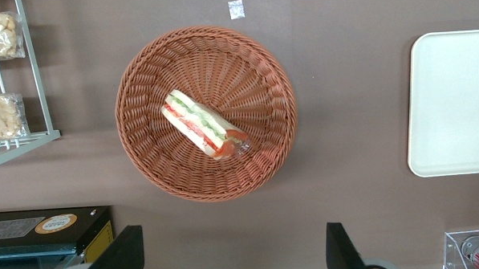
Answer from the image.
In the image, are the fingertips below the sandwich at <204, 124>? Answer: Yes.
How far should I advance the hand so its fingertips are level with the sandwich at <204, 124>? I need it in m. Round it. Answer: About 0.30m along the axis.
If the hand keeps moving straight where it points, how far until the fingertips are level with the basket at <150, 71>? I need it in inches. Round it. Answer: About 15in.
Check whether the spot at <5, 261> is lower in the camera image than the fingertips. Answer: Yes.
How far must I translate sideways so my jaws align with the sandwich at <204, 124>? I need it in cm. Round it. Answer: About 6cm to the left, I think.
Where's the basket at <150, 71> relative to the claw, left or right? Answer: Left.
